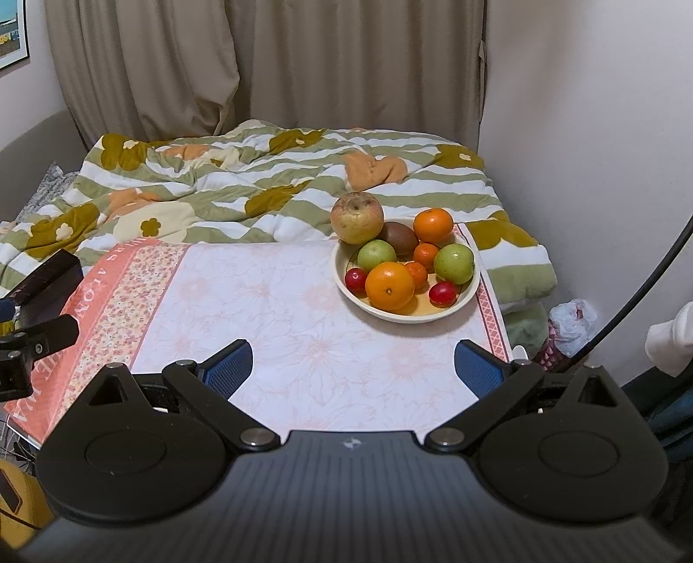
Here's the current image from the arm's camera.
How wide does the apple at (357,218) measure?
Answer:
7.0 centimetres
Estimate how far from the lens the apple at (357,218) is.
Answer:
41.1 centimetres
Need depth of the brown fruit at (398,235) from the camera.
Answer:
45.1 centimetres
